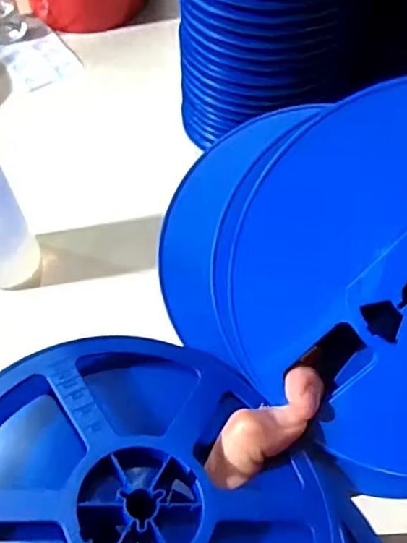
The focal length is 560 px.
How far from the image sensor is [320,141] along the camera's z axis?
0.258 metres

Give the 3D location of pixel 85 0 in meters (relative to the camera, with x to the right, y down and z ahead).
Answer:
(-0.153, -0.350, 0.812)

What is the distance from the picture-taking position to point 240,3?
0.567 metres

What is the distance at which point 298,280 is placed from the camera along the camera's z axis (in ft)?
0.884

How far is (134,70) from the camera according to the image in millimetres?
772

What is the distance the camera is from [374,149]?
0.247 meters

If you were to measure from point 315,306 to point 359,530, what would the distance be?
0.356 feet

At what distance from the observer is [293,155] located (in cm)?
26.4

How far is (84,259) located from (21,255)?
6.9cm

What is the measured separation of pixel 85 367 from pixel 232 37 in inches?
16.78

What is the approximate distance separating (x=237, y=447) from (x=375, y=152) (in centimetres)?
14.4

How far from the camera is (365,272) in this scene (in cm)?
25.5

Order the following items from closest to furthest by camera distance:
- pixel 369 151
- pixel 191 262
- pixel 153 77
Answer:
pixel 369 151 < pixel 191 262 < pixel 153 77

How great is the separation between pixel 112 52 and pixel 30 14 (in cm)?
14.9

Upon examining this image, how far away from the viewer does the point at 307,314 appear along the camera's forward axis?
26.7 cm

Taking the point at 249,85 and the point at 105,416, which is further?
the point at 249,85

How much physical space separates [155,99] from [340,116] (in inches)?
21.21

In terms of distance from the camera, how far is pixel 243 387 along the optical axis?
10.97 inches

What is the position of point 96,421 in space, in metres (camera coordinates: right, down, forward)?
(-0.048, 0.068, 0.246)

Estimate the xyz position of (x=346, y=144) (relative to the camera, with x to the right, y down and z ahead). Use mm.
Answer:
(62, -53, 253)

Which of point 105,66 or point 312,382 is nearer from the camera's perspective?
point 312,382

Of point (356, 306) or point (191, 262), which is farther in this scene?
point (191, 262)

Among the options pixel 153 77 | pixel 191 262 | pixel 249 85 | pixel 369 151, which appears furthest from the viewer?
pixel 153 77
